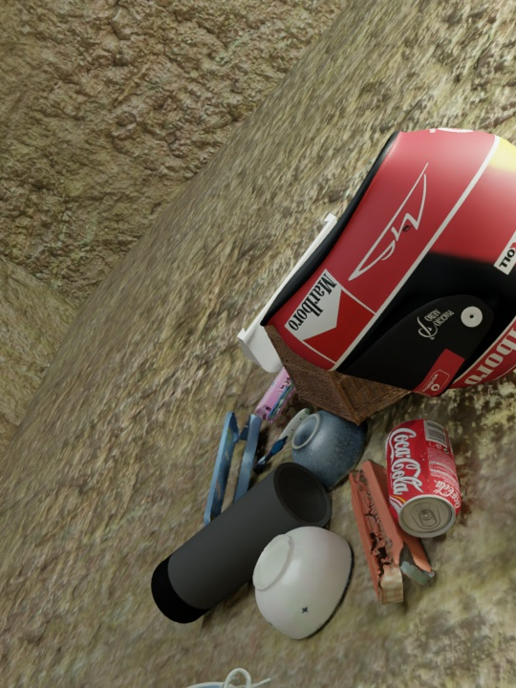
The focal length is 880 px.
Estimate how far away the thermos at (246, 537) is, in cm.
101.6
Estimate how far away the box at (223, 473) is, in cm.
119.4
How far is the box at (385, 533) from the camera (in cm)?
83.4
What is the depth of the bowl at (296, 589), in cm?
89.4
